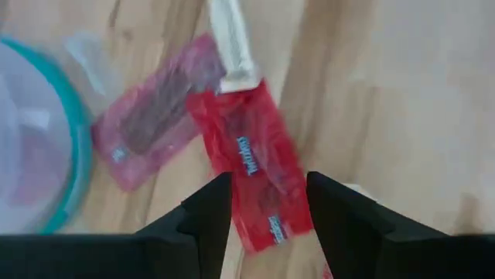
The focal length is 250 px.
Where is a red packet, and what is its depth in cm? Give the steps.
Position in the image: (251, 170)
Edge pixels: (227, 93), (286, 239)
Size in the image = √((286 - 227)² + (239 - 93)²) = 157 px
True size ≈ 10.1 cm
Depth = focal length × true size / size in the image = 250 × 10.1 / 157 = 16.1 cm
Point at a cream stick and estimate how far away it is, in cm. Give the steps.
Position in the image: (230, 43)
Edge pixels: (217, 46), (249, 41)
Size in the image = √((249 - 217)² + (46 - 41)²) = 32 px
True size ≈ 2.1 cm
Depth = focal length × true size / size in the image = 250 × 2.1 / 32 = 16.4 cm
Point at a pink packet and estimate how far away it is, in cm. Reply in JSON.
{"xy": [151, 123], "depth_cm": 16.5}
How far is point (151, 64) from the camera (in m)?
0.165
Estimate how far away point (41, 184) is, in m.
0.166
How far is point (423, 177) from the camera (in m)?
0.159
